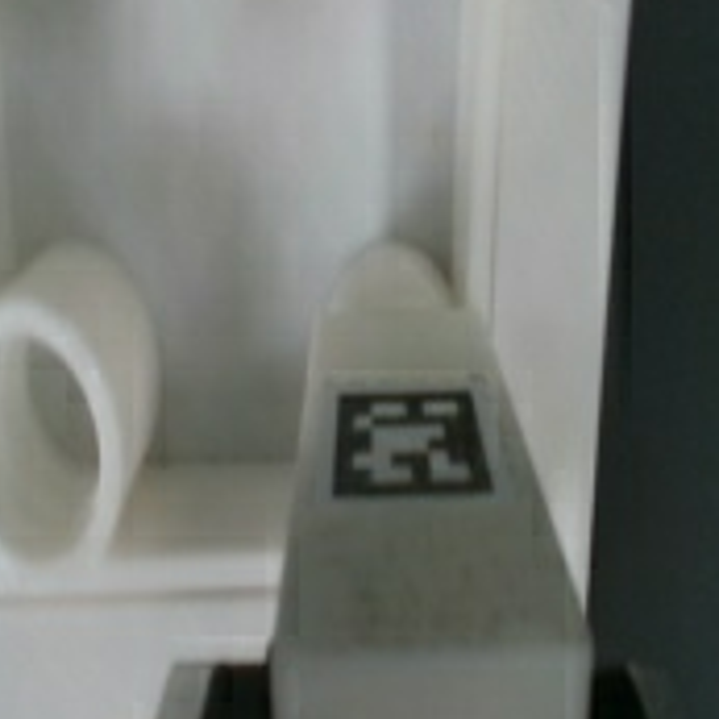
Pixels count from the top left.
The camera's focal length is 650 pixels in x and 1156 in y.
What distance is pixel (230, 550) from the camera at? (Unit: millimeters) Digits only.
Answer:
131
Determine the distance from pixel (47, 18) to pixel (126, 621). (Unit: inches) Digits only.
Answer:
2.8
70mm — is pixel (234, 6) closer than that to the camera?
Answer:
no
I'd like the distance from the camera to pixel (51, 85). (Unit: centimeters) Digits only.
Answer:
13.9
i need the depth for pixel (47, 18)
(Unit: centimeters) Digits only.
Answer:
13.7
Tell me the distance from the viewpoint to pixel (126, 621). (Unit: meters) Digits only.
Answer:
0.133
